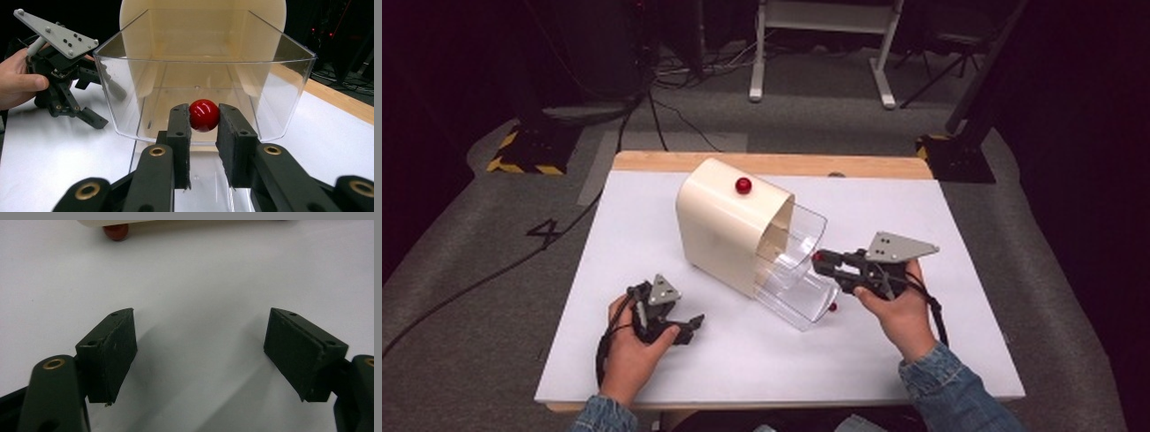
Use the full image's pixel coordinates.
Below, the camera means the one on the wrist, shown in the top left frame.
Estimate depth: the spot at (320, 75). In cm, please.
Roughly 173.1 cm from the viewpoint.

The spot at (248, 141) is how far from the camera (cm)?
Around 7.2 cm.

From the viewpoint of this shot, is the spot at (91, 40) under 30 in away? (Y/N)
Y.

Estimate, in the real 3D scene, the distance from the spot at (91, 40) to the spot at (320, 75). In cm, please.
Roughly 199.6 cm in a straight line.

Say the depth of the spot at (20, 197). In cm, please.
It's roughly 21.7 cm from the lens.

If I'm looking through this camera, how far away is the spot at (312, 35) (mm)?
1587 mm or so.

